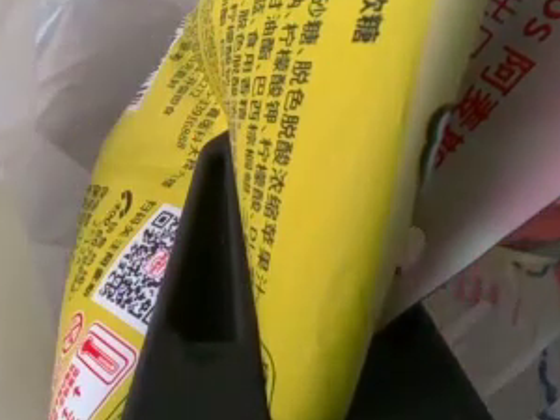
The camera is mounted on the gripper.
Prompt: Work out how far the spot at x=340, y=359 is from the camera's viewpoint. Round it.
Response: 7 centimetres

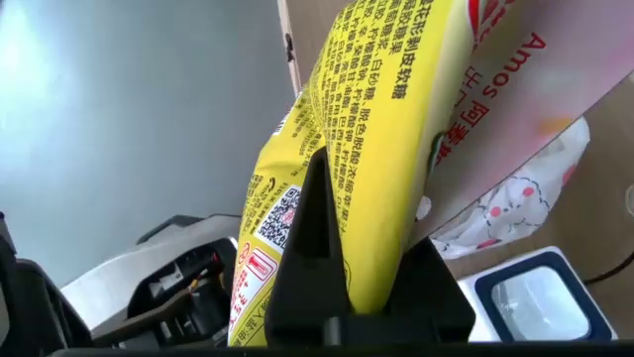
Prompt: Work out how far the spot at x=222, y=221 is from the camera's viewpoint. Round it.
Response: 93 centimetres

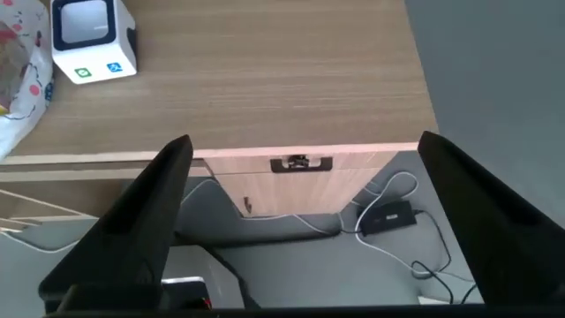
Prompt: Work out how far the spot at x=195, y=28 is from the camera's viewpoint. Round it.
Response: 52 centimetres

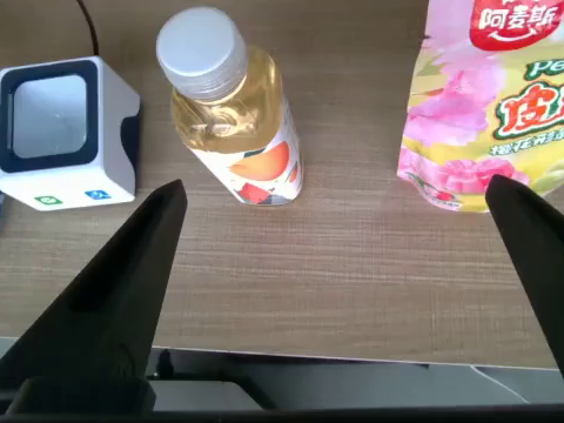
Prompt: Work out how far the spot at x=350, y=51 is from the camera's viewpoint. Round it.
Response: 41 centimetres

